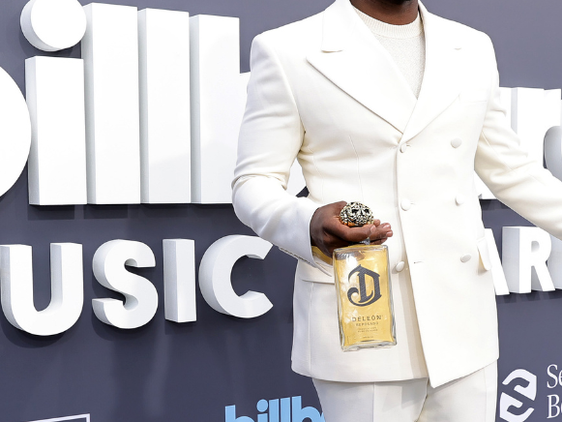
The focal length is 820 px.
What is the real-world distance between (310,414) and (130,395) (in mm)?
500

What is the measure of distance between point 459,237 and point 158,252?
33.7 inches

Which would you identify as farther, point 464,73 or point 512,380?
point 512,380

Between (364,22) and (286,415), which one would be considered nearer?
(364,22)

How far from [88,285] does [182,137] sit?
1.35 feet

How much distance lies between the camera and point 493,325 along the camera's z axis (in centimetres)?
149

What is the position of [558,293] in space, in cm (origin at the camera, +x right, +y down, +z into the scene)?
(89, 26, 256)

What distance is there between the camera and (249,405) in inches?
84.5

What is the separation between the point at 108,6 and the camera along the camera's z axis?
6.23ft

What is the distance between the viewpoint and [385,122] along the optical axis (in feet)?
4.54

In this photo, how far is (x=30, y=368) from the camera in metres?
1.93

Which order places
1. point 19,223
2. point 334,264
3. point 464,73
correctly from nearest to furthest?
point 334,264
point 464,73
point 19,223

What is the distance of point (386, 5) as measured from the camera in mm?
1465

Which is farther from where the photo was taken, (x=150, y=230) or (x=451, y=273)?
(x=150, y=230)

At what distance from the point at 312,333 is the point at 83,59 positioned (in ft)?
3.01

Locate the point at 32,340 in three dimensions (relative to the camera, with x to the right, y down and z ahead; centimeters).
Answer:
(-57, 30, 192)

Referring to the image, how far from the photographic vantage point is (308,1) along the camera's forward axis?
2.18 meters

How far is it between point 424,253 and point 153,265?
2.64ft

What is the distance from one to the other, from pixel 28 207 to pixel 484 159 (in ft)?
3.36

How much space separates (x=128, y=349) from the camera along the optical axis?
2.02 metres

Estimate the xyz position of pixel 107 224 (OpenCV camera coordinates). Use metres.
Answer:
(-0.41, 0.03, 1.97)

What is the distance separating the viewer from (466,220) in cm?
145

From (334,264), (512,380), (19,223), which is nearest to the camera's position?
(334,264)
